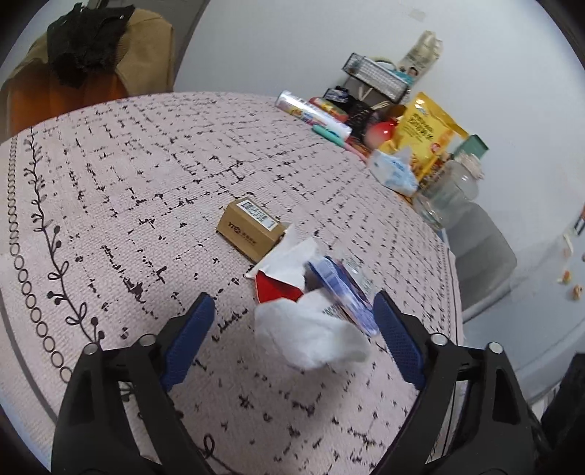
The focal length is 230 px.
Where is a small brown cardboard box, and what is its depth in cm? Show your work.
Location: (246, 225)
Edge pixels: (226, 208), (272, 247)
Size in the image = √((272 - 226)² + (247 - 208)²) = 60 px
Actual size ≈ 4.6 cm
Distance = focal length · actual size / size in the image = 230 · 4.6 / 60 = 17.6 cm
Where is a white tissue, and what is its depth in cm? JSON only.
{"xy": [309, 338], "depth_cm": 11.8}
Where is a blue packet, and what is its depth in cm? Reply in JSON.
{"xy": [332, 276], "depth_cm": 15.3}
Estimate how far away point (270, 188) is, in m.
0.257
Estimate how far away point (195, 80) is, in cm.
119.9
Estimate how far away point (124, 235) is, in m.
0.133
